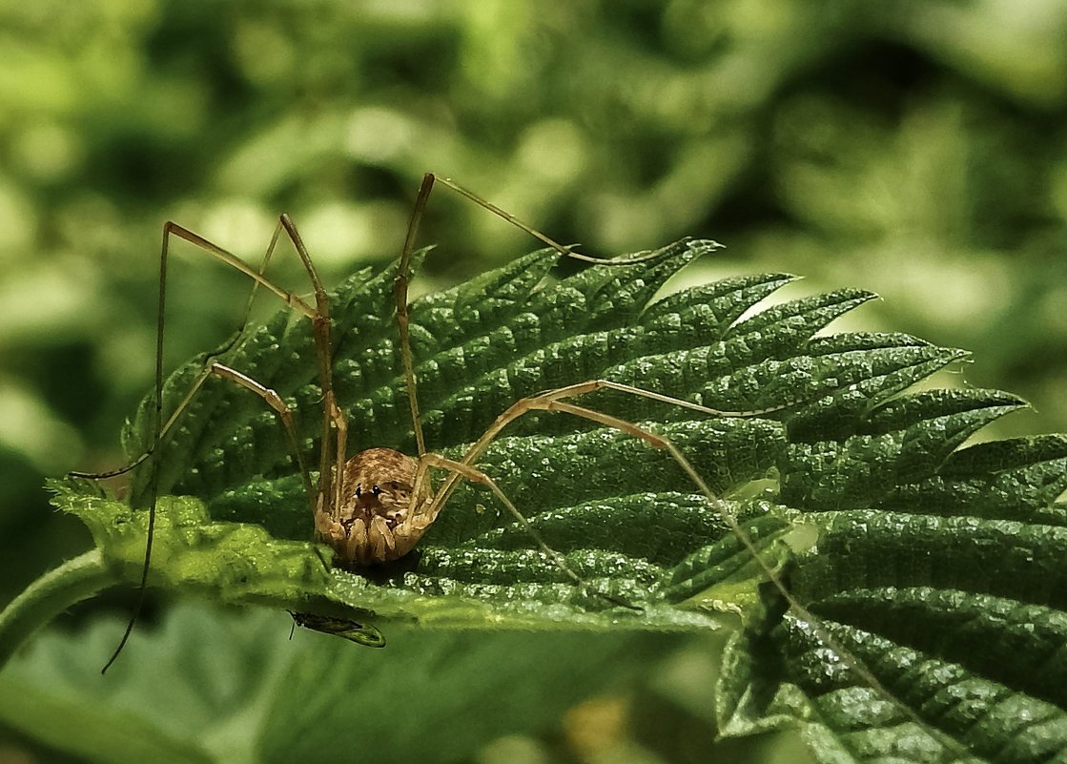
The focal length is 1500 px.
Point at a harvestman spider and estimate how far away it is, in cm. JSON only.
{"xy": [392, 478], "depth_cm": 8.6}
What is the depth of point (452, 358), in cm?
8.2
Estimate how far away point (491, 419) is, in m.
0.083
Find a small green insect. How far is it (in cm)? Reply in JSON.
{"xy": [339, 629], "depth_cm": 7.5}
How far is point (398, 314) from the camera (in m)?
0.083
